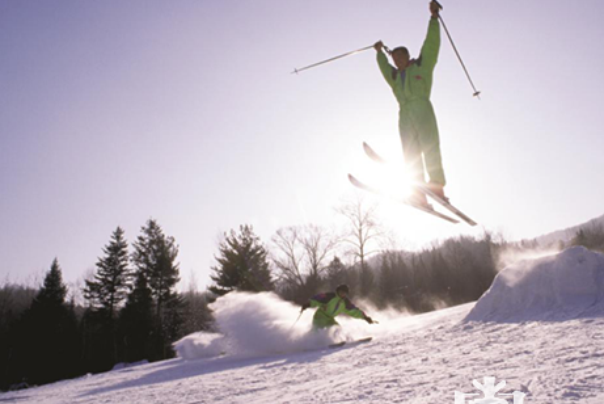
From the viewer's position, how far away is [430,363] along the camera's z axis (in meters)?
4.01

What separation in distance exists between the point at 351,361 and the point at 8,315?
57.6 m

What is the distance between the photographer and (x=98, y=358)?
45308 millimetres

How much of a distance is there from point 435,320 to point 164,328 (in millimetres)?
38218

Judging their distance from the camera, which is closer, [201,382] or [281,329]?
[201,382]

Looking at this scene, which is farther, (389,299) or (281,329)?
(389,299)

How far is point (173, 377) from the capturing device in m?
7.75

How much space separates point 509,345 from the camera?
13.8 ft

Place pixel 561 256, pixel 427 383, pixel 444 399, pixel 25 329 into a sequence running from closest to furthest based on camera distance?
pixel 444 399, pixel 427 383, pixel 561 256, pixel 25 329

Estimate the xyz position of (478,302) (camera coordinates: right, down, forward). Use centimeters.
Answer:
(359, 203, 731)

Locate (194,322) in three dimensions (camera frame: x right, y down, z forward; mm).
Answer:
(-11794, 13458, 43786)

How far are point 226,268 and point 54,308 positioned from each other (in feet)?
61.5

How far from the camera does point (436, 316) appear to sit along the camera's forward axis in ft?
29.1

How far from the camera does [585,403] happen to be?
81.0 inches

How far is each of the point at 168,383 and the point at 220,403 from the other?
9.59 ft

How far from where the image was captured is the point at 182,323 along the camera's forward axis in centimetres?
4100

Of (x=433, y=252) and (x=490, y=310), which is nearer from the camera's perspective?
(x=490, y=310)

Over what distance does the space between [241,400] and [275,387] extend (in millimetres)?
560

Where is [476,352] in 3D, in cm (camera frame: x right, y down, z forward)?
(202, 173, 419)

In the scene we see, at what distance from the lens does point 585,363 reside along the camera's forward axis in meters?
2.79

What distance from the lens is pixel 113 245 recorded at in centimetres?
4302

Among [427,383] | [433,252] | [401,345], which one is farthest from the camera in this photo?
[433,252]

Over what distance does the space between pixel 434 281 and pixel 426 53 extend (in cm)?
5477
